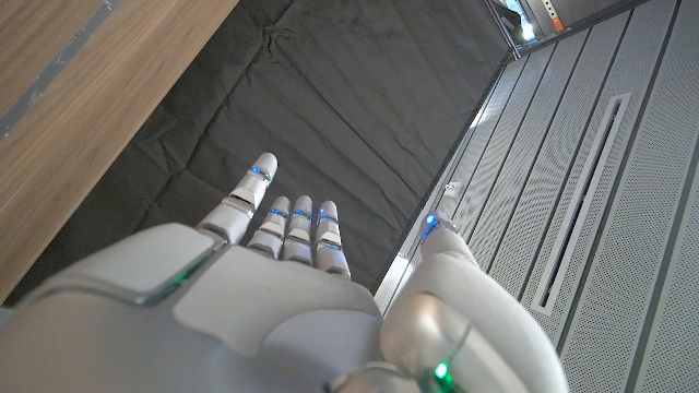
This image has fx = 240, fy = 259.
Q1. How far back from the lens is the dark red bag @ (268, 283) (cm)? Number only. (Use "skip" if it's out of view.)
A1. skip

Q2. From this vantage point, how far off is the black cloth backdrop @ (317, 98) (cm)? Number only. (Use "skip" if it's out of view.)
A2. 74

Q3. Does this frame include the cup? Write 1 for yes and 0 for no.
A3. 0

